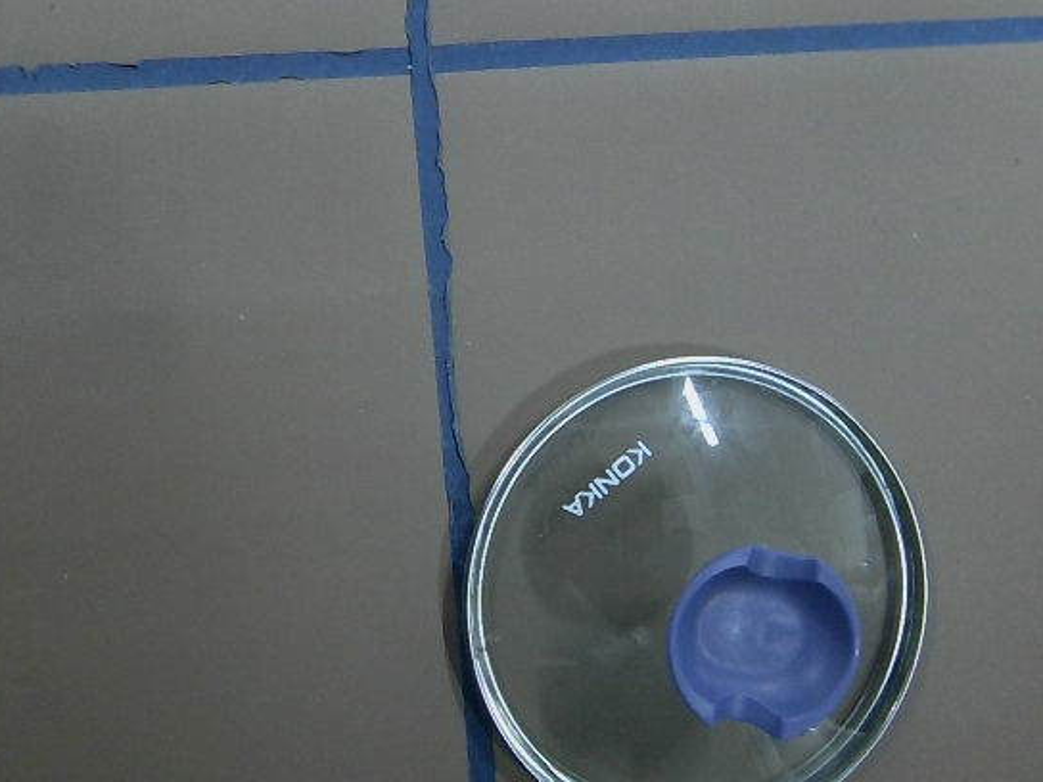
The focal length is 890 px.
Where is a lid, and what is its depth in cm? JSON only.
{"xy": [696, 600], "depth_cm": 27.1}
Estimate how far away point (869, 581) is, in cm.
32.5
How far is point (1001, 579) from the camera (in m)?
0.342
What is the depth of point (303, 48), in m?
0.313
